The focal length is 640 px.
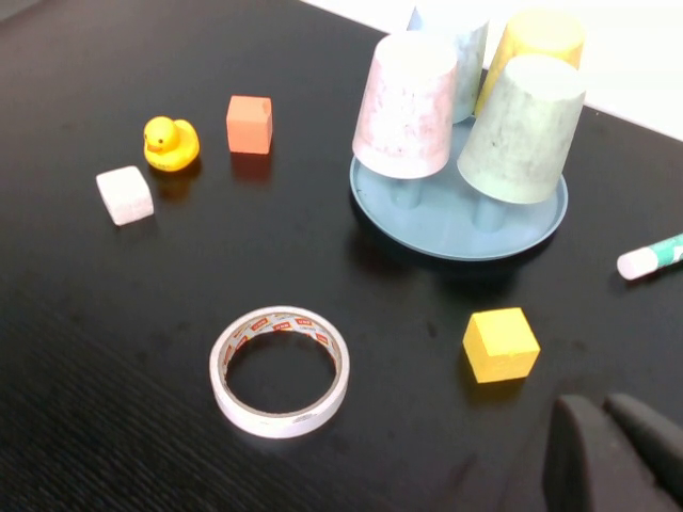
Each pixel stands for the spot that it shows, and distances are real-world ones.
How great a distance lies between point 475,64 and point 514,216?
13.0cm

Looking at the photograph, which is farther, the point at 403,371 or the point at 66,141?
the point at 66,141

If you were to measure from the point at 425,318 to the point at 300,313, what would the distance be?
0.095 metres

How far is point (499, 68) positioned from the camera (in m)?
0.505

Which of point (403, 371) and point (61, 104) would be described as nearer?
point (403, 371)

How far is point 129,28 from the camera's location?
730 millimetres

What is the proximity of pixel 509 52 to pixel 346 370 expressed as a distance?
0.882ft

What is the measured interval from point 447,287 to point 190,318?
0.647 feet

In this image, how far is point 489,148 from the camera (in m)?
0.466

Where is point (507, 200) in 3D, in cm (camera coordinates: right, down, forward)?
(12.9, -4.7, 47.8)

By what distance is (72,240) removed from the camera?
51.5 cm

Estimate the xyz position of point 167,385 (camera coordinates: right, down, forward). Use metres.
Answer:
(-0.111, 0.082, 0.433)

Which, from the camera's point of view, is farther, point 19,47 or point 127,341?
point 19,47

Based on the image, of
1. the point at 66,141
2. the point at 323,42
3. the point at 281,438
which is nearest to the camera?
the point at 281,438

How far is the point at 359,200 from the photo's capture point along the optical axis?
0.550m

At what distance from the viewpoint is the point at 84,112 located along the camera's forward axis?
2.051 ft

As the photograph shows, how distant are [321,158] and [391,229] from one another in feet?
0.365

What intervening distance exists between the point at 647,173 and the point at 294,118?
0.338 m

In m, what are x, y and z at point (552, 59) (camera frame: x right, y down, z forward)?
(0.153, -0.143, 0.455)

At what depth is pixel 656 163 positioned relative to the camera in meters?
0.617

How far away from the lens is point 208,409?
423mm

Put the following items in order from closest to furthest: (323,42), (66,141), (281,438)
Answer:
(281,438), (66,141), (323,42)

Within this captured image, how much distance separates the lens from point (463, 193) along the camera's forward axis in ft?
1.857
